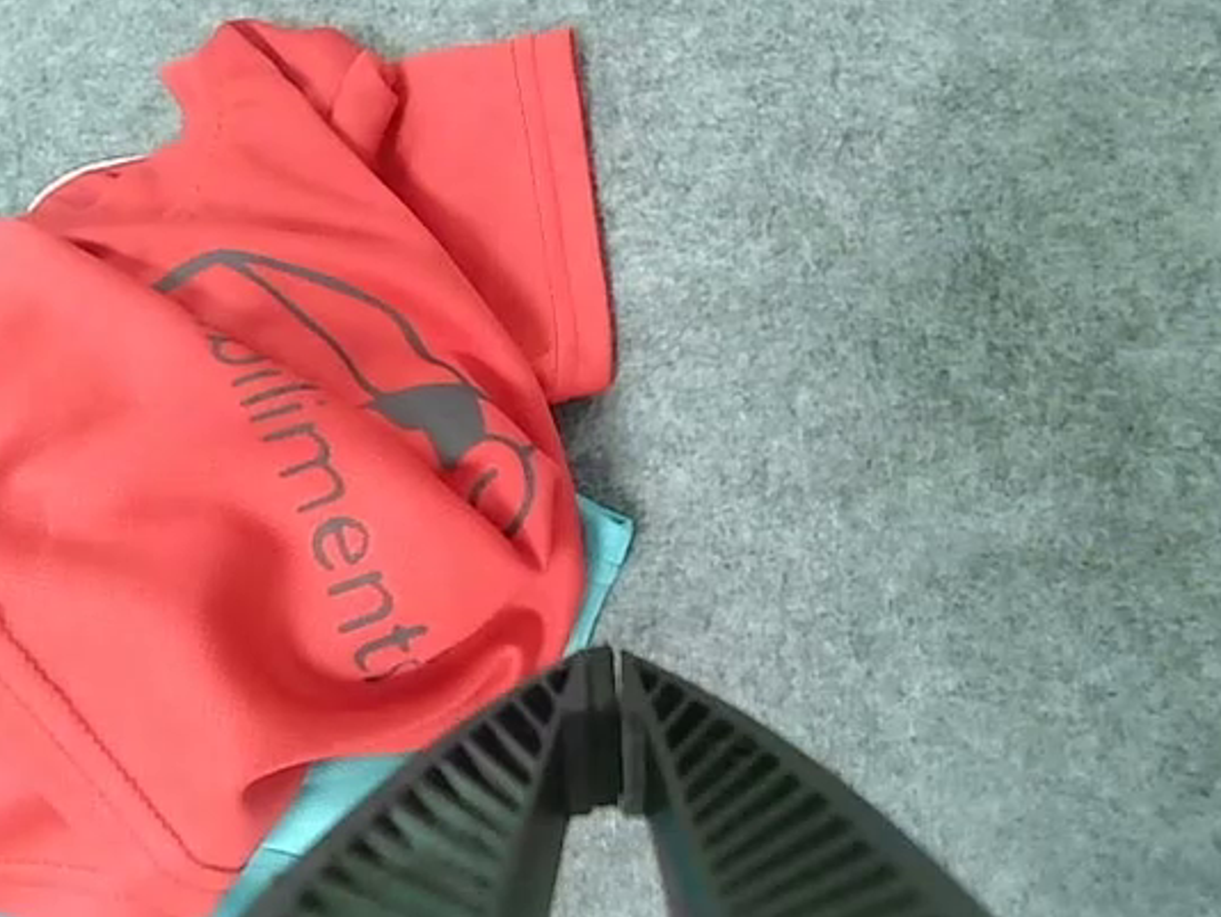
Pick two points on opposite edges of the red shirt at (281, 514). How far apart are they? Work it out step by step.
Real size ≈ 17.8 cm
Endpoints: (281, 28), (281, 815)
Apparent size = 815 − 28 = 787 px
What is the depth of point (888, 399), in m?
0.259
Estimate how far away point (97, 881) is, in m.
0.194
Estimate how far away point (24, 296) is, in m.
0.209
